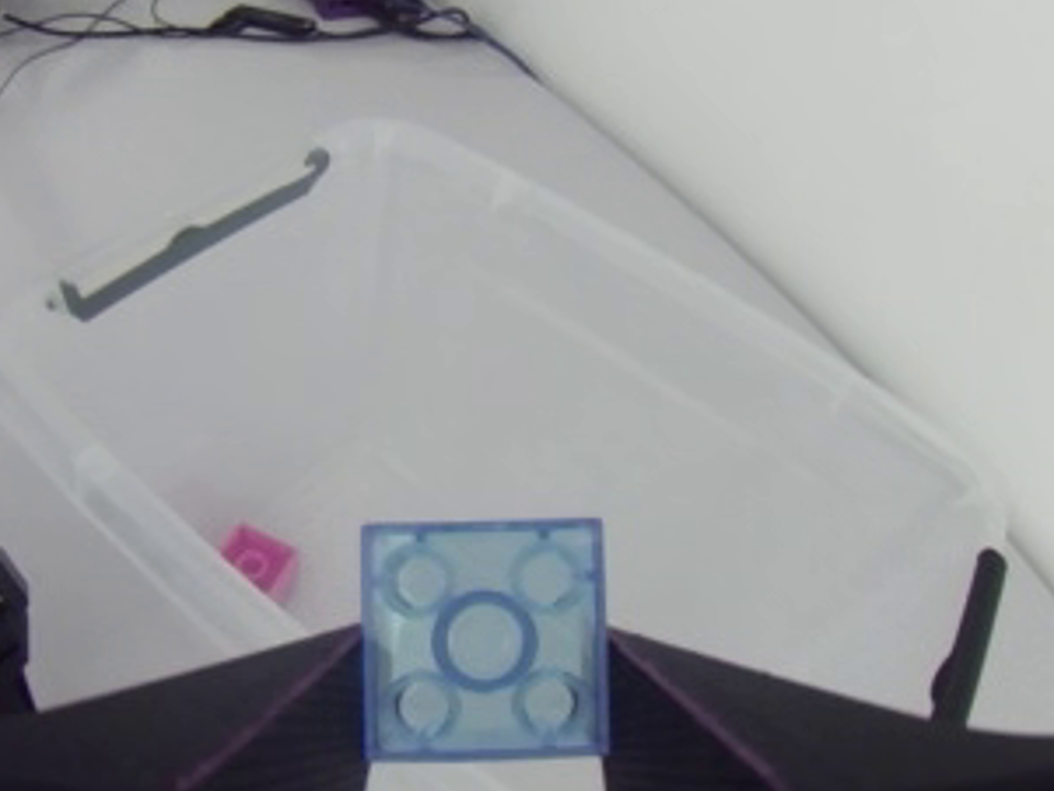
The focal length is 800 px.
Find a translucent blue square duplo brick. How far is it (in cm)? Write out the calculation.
Position in the image: (484, 593)
Endpoints: (481, 522), (487, 756)
Apparent span = sqrt((487 - 481)^2 + (756 - 522)^2) = 234 px
True span ≈ 3.0 cm
Depth = focal length * true span / apparent span = 800 * 3.0 / 234 = 10.3 cm
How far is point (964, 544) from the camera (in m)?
0.221
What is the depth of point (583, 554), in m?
0.100
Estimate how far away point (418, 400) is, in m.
0.362
